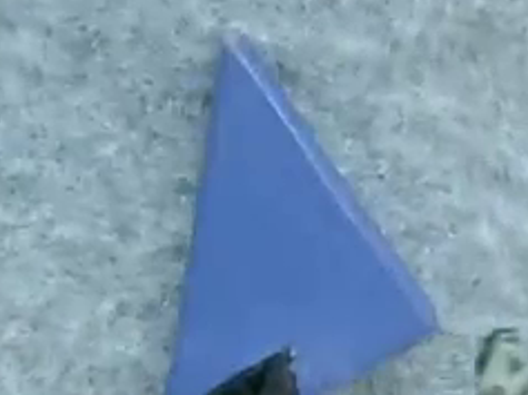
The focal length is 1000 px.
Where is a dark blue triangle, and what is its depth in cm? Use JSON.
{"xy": [292, 268], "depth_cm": 13.2}
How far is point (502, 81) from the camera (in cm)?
12.9
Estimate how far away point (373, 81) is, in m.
0.129
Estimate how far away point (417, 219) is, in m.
0.135
